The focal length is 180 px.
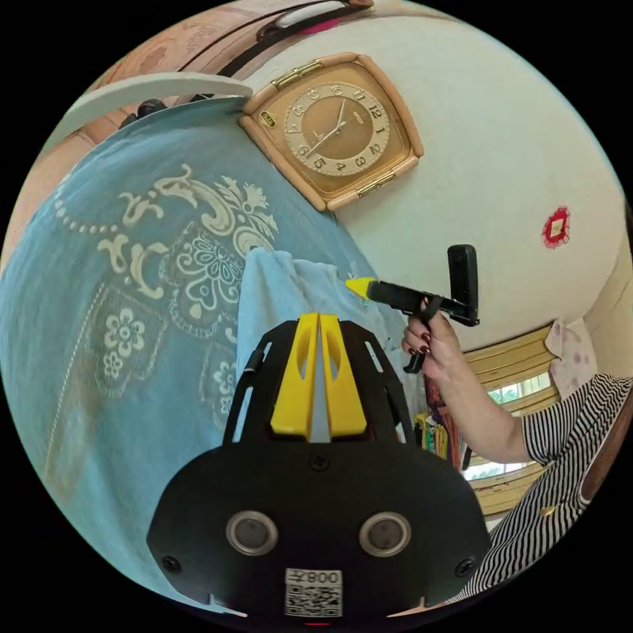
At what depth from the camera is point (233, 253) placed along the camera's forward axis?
188 mm

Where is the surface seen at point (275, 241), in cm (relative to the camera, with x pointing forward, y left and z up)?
(25.5, 6.5, 12.0)

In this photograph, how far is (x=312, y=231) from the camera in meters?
0.35

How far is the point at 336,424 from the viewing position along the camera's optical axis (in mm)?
62

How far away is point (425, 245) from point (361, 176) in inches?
14.63

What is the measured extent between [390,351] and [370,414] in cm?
55.7

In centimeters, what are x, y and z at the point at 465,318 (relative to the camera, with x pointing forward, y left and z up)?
(21.3, -20.5, 0.5)

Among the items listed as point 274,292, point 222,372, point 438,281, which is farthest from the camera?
point 438,281

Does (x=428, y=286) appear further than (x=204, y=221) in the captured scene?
Yes

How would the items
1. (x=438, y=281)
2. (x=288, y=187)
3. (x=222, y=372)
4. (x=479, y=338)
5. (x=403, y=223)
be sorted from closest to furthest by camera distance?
1. (x=222, y=372)
2. (x=288, y=187)
3. (x=403, y=223)
4. (x=438, y=281)
5. (x=479, y=338)

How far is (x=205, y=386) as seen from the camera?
131 mm

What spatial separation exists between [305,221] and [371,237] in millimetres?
328

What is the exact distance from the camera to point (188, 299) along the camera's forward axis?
13.6 centimetres

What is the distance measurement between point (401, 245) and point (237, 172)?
1.892 feet

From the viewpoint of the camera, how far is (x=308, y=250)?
32.2 centimetres

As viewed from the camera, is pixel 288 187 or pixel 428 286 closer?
pixel 288 187

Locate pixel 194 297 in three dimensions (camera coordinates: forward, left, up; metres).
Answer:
(0.141, 0.111, 0.022)

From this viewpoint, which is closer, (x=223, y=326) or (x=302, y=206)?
(x=223, y=326)

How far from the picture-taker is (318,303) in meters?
0.30

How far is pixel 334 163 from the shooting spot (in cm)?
33.5

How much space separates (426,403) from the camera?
3.831 ft

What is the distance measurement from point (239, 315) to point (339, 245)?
367 mm

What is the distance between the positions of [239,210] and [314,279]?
15.8 cm
